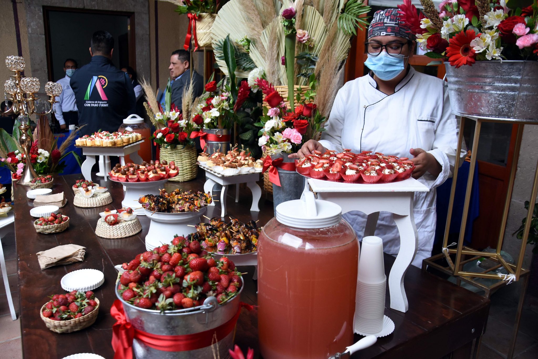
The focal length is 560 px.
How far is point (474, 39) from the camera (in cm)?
163.1
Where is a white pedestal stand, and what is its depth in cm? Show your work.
Location: (373, 208)
Edges: (359, 184), (408, 307)
Apparent span = √((408 − 359)² + (307 − 184)²) = 132 px
True span ≈ 40.3 cm
Distance = focal length × true span / apparent span = 560 × 40.3 / 132 = 171.0 cm
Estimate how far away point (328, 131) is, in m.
2.52
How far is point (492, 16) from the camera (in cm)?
160.5
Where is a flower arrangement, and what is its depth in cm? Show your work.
Location: (288, 120)
Edges: (269, 154), (312, 74)
Apparent span = √((312 − 269)² + (154 − 74)²) = 91 px
True span ≈ 38.4 cm
Distance = focal length × true span / apparent span = 560 × 38.4 / 91 = 236.3 cm
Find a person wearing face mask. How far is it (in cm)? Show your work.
Location: (395, 125)
Edges: (378, 11), (415, 265)
Apparent span = √((415 − 378)² + (265 − 11)²) = 257 px
True span ≈ 106.1 cm
Distance = focal length × true span / apparent span = 560 × 106.1 / 257 = 231.2 cm
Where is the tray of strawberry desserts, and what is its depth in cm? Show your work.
Location: (355, 167)
Edges: (296, 165), (413, 168)
Apparent span = √((413 − 296)² + (168 − 165)²) = 117 px
True span ≈ 37.9 cm
Distance = focal length × true span / apparent span = 560 × 37.9 / 117 = 181.4 cm
